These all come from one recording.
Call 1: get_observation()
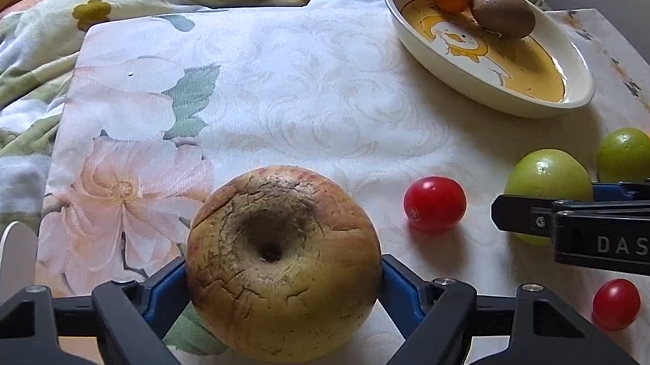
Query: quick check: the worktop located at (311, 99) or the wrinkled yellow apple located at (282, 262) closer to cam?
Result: Should be the wrinkled yellow apple.
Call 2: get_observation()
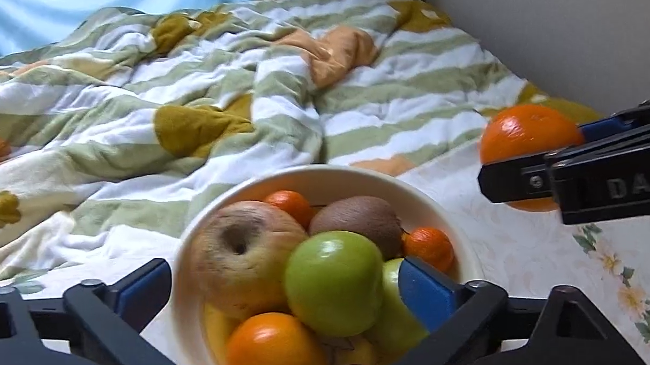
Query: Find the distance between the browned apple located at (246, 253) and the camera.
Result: About 21.1 cm.
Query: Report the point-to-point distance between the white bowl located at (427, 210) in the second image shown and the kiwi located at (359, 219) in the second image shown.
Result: Somewhere around 5.5 cm.
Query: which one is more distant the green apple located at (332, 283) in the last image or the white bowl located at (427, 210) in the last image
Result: The white bowl is more distant.
